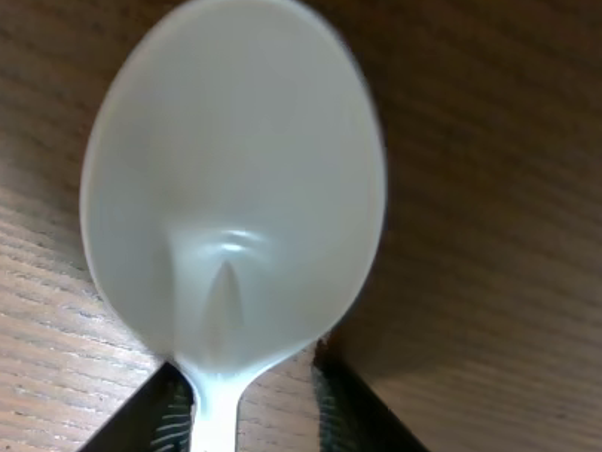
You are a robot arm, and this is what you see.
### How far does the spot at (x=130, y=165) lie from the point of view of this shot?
Its depth is about 6.3 centimetres.

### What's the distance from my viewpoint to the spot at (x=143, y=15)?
5.4 centimetres or so.

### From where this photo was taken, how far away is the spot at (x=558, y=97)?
Approximately 6.7 centimetres.

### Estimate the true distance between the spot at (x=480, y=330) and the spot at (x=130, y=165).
My estimate is 7.0 centimetres.

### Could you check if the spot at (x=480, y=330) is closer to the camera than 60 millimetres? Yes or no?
No.

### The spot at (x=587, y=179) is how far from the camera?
That's 7.5 centimetres.

